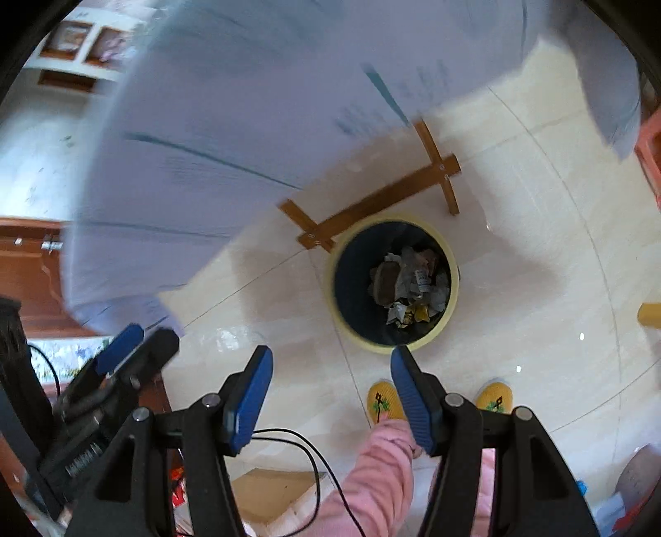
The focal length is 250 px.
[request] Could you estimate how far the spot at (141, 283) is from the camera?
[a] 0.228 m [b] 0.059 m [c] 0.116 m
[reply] a
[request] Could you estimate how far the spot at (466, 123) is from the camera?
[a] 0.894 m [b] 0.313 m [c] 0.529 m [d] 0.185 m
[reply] c
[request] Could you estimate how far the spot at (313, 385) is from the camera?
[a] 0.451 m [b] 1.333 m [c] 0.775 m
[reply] c
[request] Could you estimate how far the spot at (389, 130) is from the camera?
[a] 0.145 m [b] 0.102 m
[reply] a
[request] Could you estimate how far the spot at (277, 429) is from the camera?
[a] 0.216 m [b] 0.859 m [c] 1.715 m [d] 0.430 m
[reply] b
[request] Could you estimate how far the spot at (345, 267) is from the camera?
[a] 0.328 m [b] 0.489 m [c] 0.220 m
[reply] b
